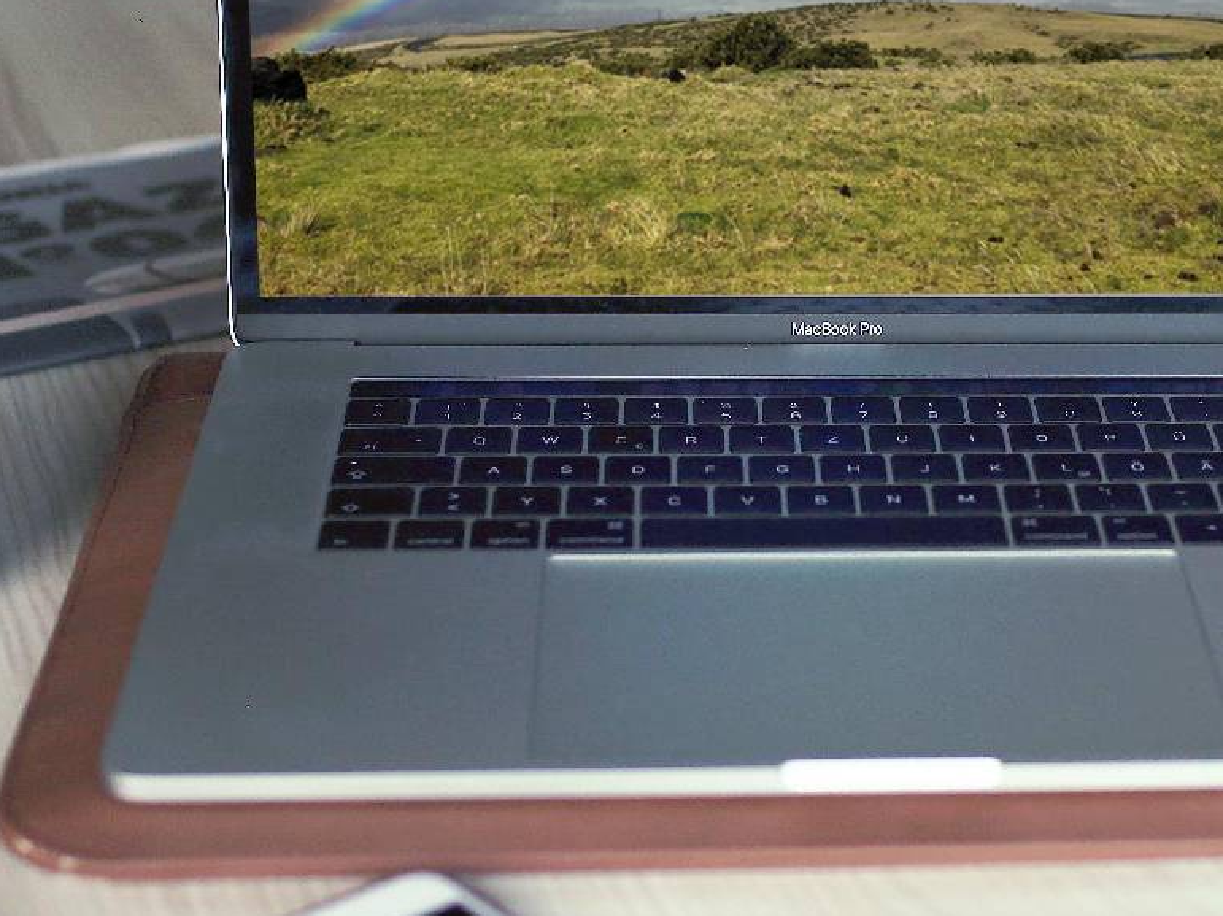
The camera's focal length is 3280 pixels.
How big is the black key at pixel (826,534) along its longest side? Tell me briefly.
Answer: Maybe 92 millimetres.
